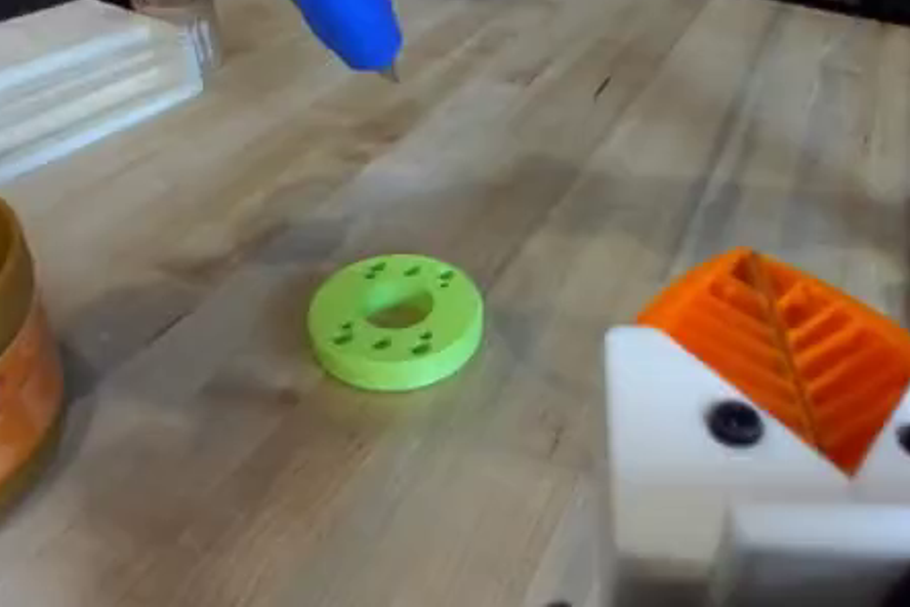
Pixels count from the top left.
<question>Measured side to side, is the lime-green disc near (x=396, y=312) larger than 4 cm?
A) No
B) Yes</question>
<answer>B)</answer>
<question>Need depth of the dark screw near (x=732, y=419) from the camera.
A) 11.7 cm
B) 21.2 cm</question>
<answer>A)</answer>
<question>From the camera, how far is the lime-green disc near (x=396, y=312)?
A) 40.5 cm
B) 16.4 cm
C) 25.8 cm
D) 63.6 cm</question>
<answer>A)</answer>
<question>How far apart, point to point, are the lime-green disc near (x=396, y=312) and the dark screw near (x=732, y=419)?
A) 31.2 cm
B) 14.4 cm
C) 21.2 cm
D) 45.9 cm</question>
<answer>A)</answer>
